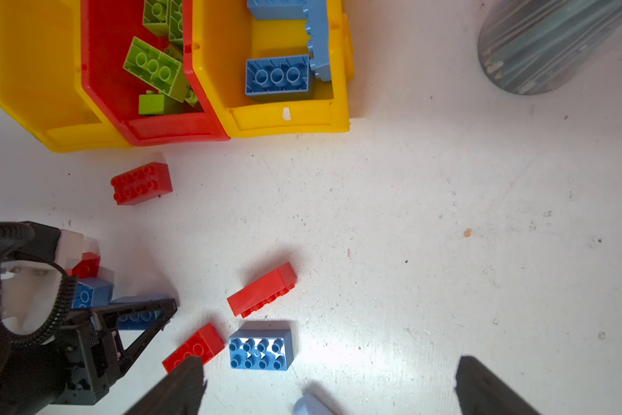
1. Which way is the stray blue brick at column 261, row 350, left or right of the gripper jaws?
Left
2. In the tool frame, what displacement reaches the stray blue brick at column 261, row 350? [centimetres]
Left 6cm, then down 15cm, then forward 13cm
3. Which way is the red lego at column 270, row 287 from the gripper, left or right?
Left
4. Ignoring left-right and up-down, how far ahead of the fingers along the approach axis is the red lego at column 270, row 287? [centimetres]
14cm
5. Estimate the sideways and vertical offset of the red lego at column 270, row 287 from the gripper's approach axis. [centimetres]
Left 5cm, then down 9cm
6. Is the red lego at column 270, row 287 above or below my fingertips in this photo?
Above
